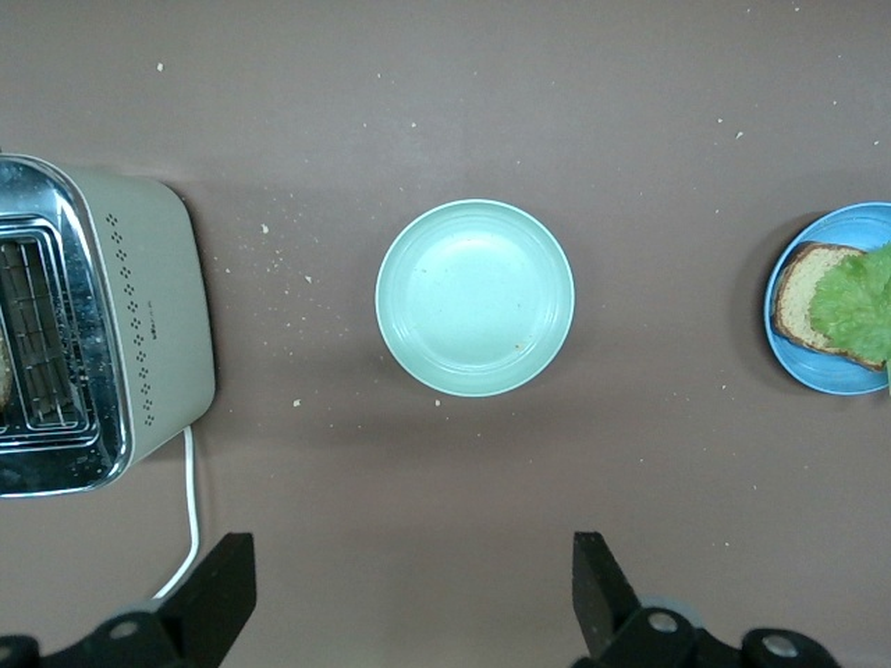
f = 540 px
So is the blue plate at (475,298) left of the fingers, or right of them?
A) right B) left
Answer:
A
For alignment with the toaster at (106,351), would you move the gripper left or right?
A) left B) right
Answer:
A
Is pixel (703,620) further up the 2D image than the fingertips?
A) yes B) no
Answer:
B
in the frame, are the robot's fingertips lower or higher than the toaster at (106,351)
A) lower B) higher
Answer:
A
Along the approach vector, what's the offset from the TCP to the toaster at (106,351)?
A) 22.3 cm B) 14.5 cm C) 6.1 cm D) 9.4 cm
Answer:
A
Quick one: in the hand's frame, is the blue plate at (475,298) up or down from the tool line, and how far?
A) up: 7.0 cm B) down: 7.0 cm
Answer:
A
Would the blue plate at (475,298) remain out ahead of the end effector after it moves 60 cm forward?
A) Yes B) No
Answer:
B
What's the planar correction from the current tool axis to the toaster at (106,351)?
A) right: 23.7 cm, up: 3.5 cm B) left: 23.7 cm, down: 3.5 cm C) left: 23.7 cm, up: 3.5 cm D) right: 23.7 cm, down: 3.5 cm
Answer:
C
